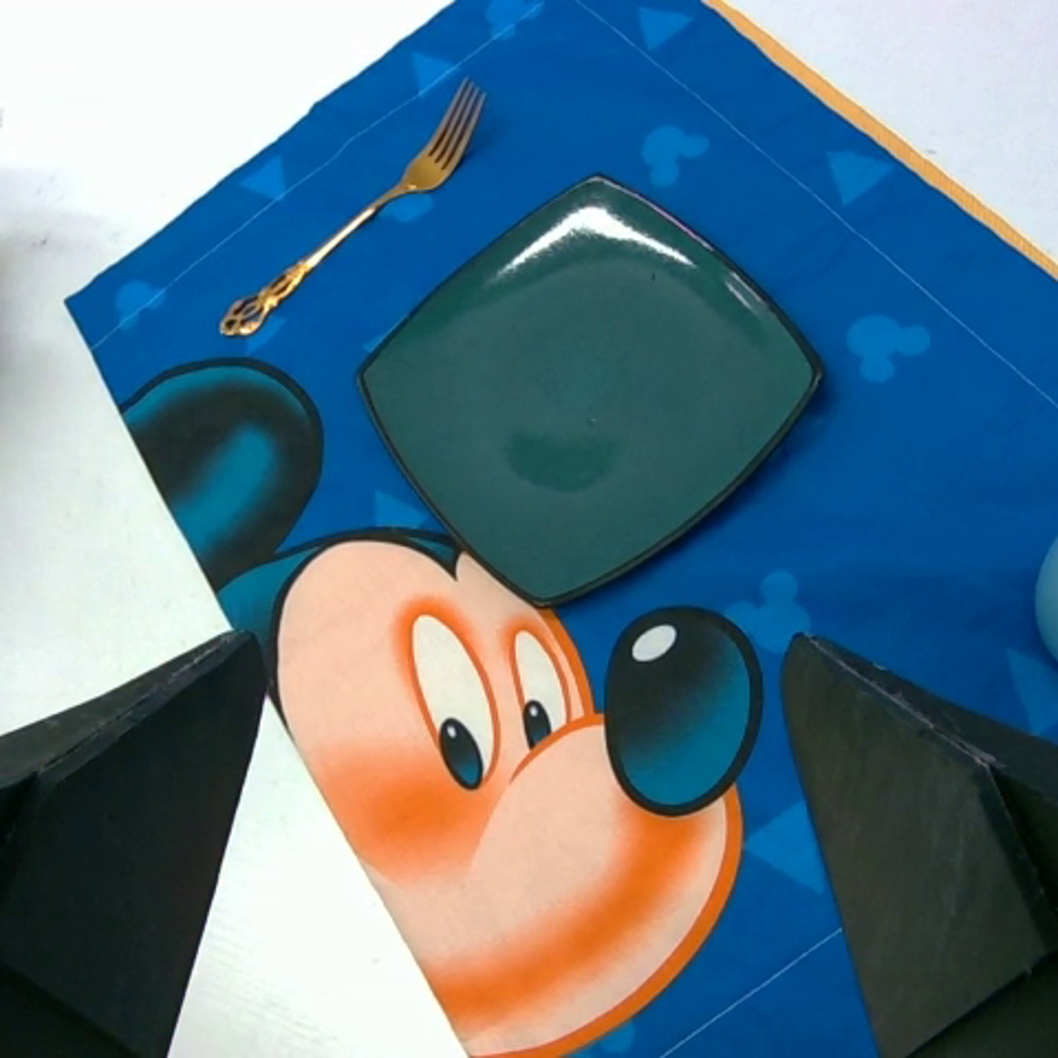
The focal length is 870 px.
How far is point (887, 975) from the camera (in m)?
0.104
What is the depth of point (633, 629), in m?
0.388
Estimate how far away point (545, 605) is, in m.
0.394
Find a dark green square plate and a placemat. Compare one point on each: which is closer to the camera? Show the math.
Dark green square plate: pixel (596, 380), depth ≈ 42.0 cm
Placemat: pixel (981, 397), depth ≈ 37.9 cm
Compare the depths: 37.9 < 42.0
Answer: placemat
